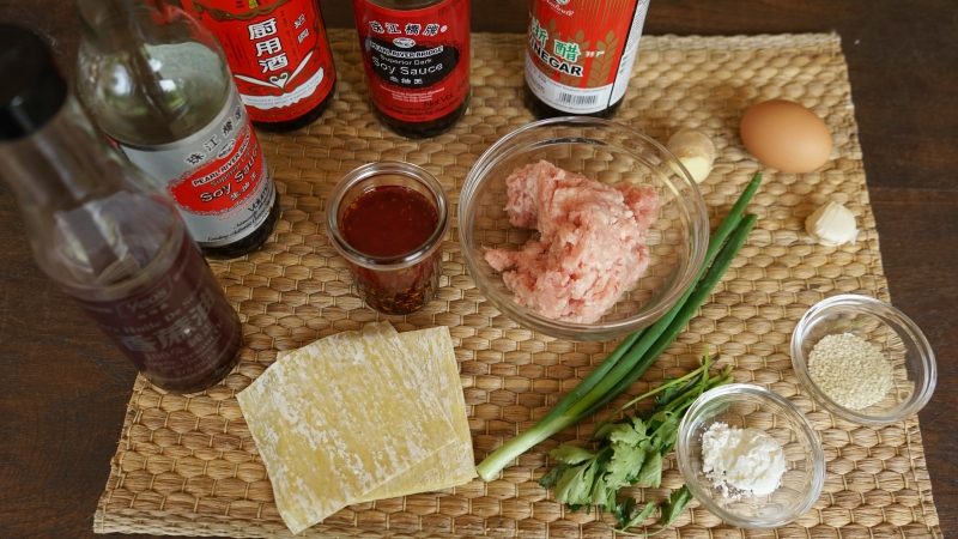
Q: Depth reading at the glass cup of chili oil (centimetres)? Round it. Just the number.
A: 49
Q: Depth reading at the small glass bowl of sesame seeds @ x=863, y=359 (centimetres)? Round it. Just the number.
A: 52
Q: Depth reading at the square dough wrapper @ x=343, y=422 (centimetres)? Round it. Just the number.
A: 48
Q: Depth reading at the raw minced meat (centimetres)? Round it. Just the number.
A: 47
